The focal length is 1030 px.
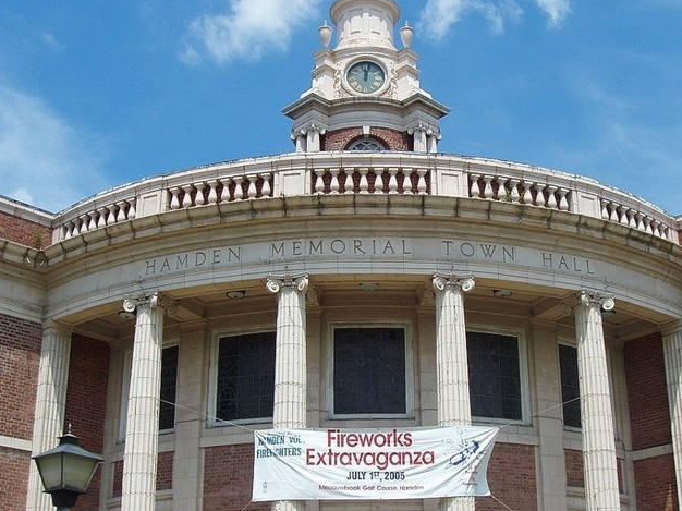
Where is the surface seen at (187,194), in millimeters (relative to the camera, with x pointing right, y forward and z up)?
(-3181, 21738, 1265)

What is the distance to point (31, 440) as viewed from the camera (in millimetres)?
21633

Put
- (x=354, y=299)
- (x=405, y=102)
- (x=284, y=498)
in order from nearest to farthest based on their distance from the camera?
(x=284, y=498) → (x=354, y=299) → (x=405, y=102)

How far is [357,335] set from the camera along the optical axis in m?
21.9

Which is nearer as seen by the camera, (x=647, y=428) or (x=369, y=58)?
(x=647, y=428)

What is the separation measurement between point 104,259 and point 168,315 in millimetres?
1764

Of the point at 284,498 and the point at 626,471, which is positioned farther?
the point at 626,471

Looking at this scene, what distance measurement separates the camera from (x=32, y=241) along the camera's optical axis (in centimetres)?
2346

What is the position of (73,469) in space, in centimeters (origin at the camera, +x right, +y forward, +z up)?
(-300, 1164, -240)

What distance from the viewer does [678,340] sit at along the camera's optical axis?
73.6 feet

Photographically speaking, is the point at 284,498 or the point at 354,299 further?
the point at 354,299

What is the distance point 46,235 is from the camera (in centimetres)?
2388

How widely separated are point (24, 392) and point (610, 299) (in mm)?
12393

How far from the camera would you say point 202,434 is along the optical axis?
21.7m

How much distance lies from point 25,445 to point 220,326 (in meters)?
4.69

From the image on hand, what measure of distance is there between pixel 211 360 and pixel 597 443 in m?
8.35

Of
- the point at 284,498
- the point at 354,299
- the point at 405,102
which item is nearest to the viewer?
the point at 284,498

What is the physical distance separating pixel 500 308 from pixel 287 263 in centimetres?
508

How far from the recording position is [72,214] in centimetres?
2357

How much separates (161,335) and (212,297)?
139 cm

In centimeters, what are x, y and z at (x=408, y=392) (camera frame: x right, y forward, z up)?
(139, 2136, -286)

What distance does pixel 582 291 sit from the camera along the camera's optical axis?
2080 cm

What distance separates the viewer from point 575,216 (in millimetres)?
20643
